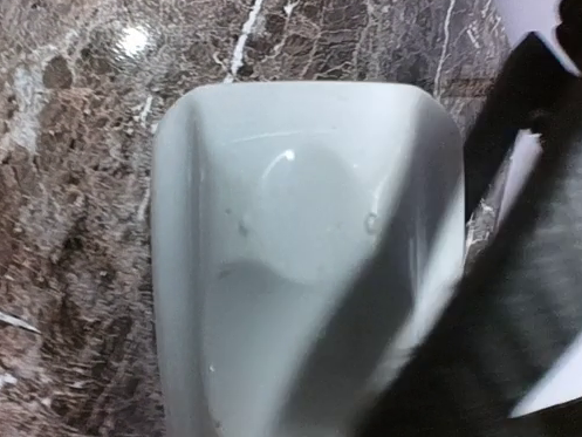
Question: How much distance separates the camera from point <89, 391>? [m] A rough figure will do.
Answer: 0.19 m.

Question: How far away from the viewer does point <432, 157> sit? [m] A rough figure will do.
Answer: 0.05 m.

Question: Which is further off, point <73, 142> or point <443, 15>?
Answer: Point <443, 15>.

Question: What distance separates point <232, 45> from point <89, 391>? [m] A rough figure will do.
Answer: 0.22 m.

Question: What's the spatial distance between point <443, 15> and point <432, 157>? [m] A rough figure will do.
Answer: 0.44 m.

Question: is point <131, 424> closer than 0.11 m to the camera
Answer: No.

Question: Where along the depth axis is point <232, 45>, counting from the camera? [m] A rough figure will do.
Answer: 0.23 m.

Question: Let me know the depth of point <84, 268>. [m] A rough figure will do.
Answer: 0.19 m.

